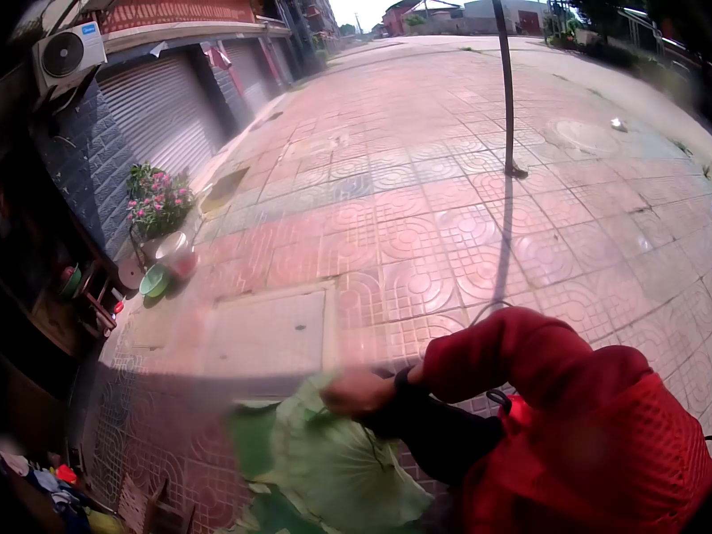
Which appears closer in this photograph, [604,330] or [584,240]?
[604,330]

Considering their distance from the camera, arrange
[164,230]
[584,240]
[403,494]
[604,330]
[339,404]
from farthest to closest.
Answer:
1. [164,230]
2. [584,240]
3. [604,330]
4. [403,494]
5. [339,404]

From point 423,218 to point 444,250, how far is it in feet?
1.010

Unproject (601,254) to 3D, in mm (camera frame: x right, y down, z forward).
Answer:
(1370, -60, 1067)

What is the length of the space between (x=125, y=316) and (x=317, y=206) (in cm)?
196.8

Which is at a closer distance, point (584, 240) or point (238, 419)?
point (238, 419)

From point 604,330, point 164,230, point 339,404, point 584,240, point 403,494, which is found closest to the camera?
point 339,404

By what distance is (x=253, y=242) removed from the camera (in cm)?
180.1

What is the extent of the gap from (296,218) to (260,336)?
908mm

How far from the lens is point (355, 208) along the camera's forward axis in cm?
174.8

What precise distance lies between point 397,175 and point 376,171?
0.196 meters

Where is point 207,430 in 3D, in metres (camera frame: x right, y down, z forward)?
(-0.668, 0.733, 0.928)

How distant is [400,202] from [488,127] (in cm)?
183.5

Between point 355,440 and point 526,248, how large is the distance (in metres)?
1.188

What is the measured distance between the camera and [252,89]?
5.392 metres

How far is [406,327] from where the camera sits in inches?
42.41

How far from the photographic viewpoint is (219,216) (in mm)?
2298

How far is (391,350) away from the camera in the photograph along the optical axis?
3.321ft

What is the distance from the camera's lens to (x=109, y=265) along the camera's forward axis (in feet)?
5.747

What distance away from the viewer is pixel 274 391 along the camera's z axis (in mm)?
1011

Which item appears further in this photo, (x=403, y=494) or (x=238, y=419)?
(x=238, y=419)

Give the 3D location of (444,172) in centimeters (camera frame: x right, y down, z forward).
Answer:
(65.2, -69.5, 186.0)

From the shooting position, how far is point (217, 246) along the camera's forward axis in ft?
6.396
